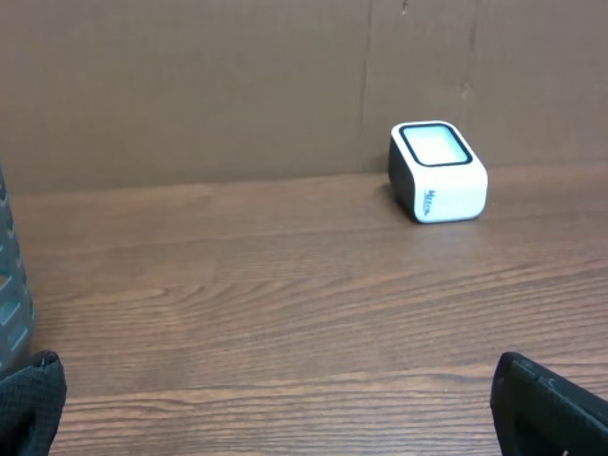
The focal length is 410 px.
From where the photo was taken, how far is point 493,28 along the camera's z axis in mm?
571

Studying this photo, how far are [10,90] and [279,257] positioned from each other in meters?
0.452

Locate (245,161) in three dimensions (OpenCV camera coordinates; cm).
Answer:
(-9.1, -10.1, 62.3)

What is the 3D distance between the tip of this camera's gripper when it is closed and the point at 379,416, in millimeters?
214

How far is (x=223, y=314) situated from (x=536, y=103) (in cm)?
55.5

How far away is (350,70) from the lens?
1.889 feet

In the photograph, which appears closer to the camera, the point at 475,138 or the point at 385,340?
the point at 385,340

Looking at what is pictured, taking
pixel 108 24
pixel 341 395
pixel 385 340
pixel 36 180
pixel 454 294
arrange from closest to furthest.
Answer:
pixel 341 395, pixel 385 340, pixel 454 294, pixel 108 24, pixel 36 180

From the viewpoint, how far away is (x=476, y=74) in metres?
0.598

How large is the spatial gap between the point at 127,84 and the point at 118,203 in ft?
0.543

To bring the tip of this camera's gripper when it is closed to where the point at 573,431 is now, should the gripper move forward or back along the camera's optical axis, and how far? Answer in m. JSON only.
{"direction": "back", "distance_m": 0.027}

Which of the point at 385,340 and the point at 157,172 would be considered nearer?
the point at 385,340

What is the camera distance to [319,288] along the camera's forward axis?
1.308 feet

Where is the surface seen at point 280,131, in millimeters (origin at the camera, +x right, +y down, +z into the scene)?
(-36, -142, 606)

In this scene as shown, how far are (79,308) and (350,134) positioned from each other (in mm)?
432

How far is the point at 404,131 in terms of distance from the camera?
0.539m

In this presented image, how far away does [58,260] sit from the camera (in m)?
0.437

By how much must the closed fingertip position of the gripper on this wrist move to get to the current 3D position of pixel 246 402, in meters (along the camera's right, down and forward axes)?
(-0.033, 0.088, 0.191)

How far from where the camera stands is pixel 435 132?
21.23 inches

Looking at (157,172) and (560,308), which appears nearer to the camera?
(560,308)

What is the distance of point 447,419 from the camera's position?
0.278m

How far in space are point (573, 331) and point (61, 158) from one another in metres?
0.659

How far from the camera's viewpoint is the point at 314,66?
1.863 ft

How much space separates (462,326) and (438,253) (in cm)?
11.1

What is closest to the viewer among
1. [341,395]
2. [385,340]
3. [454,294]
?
[341,395]

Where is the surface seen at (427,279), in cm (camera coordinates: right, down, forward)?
(12.0, 5.0, 41.3)

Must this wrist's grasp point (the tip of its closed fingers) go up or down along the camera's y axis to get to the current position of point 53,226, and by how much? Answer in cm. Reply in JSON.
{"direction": "up", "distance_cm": 3.7}
